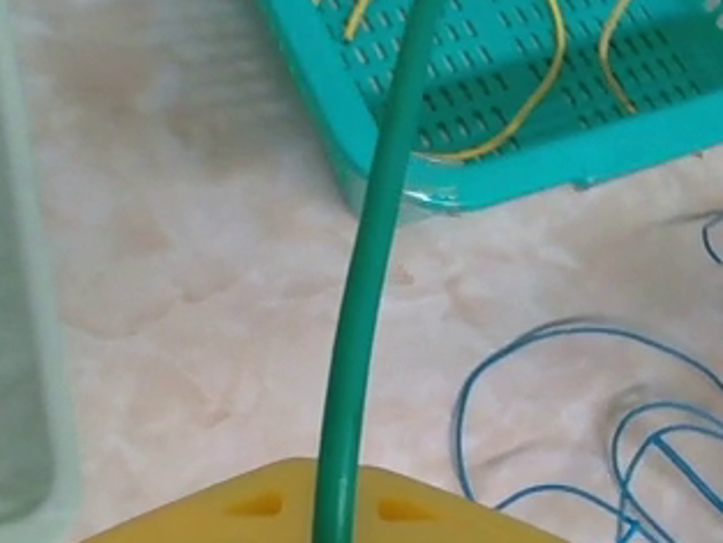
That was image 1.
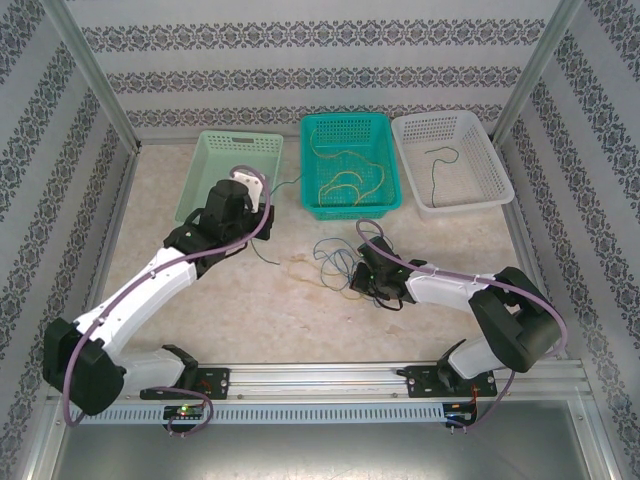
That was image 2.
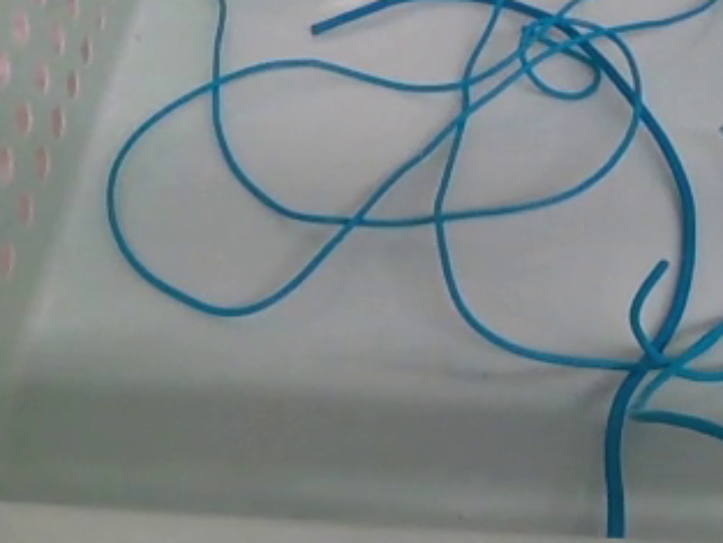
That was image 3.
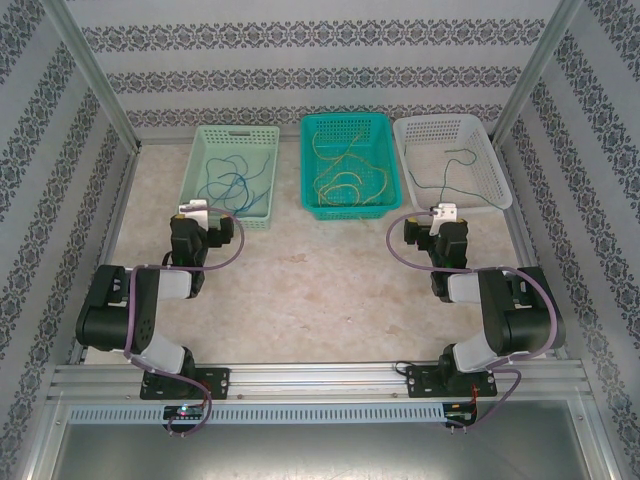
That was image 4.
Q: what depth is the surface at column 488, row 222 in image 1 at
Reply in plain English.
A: Along the camera's viewing axis, the surface at column 488, row 222 in image 1 is 36.8 cm out.
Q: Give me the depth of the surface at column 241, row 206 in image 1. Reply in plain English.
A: The surface at column 241, row 206 in image 1 appears at a camera distance of 34.9 cm.
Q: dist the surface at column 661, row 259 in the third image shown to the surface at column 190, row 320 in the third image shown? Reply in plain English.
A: Straight-line distance, the surface at column 661, row 259 in the third image shown to the surface at column 190, row 320 in the third image shown: 11.3 cm.
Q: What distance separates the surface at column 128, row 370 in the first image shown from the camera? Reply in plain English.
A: The camera sees the surface at column 128, row 370 in the first image shown at a depth of 31.7 cm.
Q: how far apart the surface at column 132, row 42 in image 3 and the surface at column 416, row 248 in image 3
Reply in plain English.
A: A string stretched from the surface at column 132, row 42 in image 3 to the surface at column 416, row 248 in image 3 would measure 11.4 cm.
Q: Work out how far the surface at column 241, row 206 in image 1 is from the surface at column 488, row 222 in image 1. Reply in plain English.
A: The distance of the surface at column 241, row 206 in image 1 from the surface at column 488, row 222 in image 1 is about 9.9 cm.
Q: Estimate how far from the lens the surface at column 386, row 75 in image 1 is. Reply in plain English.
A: The surface at column 386, row 75 in image 1 lies at roughly 38.2 cm from the camera.
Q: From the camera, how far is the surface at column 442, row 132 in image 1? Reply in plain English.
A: The distance between the camera and the surface at column 442, row 132 in image 1 comes out to 37.9 cm.
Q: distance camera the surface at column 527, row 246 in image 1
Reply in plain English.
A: The range from the camera to the surface at column 527, row 246 in image 1 is 36.8 cm.
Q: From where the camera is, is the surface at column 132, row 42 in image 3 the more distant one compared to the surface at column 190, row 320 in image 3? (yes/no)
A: yes
